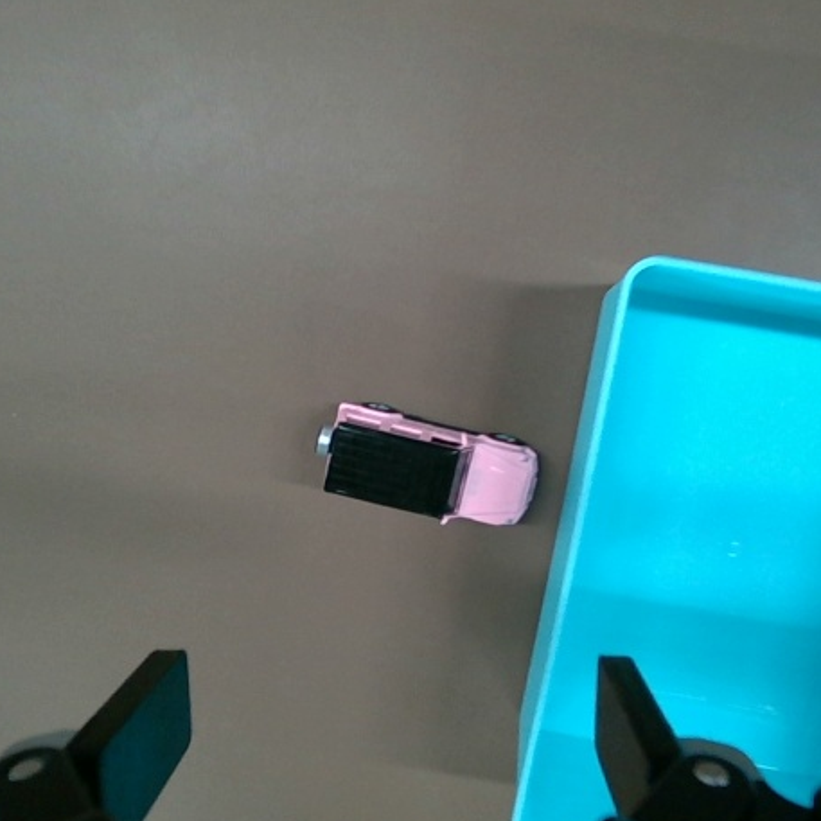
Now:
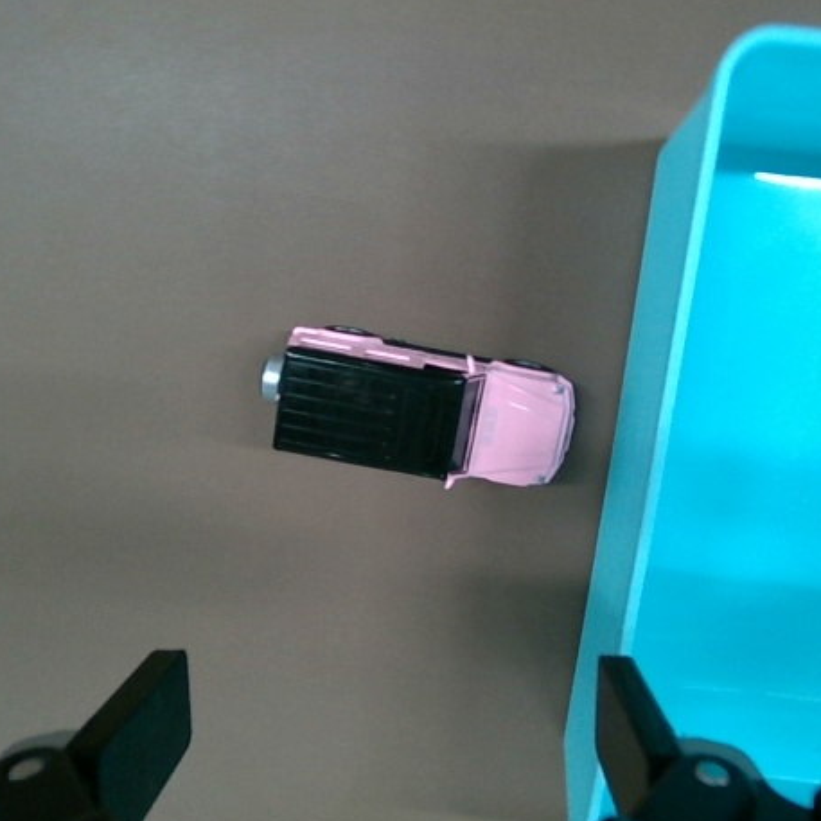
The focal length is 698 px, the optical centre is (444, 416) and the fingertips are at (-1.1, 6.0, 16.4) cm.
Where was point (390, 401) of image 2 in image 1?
[407, 463]
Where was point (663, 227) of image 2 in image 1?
[600, 352]
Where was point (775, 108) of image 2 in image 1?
[677, 285]
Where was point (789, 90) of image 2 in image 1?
[682, 280]
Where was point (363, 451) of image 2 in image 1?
[386, 496]
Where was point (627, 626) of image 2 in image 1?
[555, 634]
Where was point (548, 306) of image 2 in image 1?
[522, 396]
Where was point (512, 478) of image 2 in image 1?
[490, 519]
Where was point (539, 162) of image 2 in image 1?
[520, 295]
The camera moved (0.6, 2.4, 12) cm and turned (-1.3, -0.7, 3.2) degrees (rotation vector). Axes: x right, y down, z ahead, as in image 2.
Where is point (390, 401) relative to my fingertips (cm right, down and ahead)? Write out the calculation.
In image 1: (407, 463)
Lens distortion: small
With the camera's turn undone = (407, 463) rotated by (1.3, 0.7, -3.2) degrees = (418, 449)
Disparity in y = 449 - 401 = 48 px
Pixels from centre = 449 - 416 = 33 px
Depth = (focal length * move down - pixels from centre * move ahead) / disparity = (698 * 2.4 - 33 * 12) / 48 = (1675.2 - 396) / 48 = 1279.2 / 48 = 26.7 cm
Right of the camera = (x - centre x) * depth / focal length = (390 - 444) * 26.7 / 698 = -2.1 cm
Down from the camera = (y - centre y) * depth / focal length = (401 - 416) * 26.7 / 698 = -0.6 cm
Offset = (right, down, depth) - fingertips = (-2.1, -0.6, 26.7) - (-1.1, 6.0, 16.4) = (-1.0, -6.6, 10.3) cm
Is that point where the fingertips would close? no
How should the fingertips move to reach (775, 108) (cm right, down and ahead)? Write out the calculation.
In image 1: (677, 285)
Lens distortion: small
With the camera's turn undone = (677, 285) rotated by (1.3, 0.7, -3.2) degrees = (679, 255)
Disparity in y = 255 - 108 = 147 px
Pixels from centre = 255 - 416 = -161 px
Depth = (focal length * move down - pixels from centre * move ahead) / disparity = (698 * 2.4 - (-161) * 12) / 147 = (1675.2 - (-1932)) / 147 = 3607.2 / 147 = 24.5 cm
Right of the camera ~ 11.8 cm
Down from the camera ~ -11.0 cm
Offset = (right, down, depth) - fingertips = (11.8, -11.0, 24.5) - (-1.1, 6.0, 16.4) = (12.9, -17.0, 8.1) cm
Is that point where the fingertips would close? no
